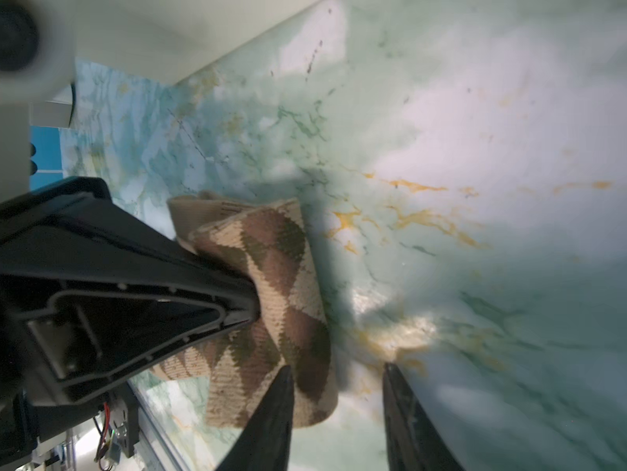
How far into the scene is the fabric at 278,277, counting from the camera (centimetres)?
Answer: Approximately 10.0 cm.
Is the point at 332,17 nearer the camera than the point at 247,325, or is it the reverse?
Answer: Looks like the point at 332,17.
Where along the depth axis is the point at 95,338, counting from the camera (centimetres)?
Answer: The point at 95,338 sits about 11.2 cm away.
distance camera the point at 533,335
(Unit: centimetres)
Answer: 6.6 cm from the camera.
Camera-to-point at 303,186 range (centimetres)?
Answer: Approximately 11.6 cm.
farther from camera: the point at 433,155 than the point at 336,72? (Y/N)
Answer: N
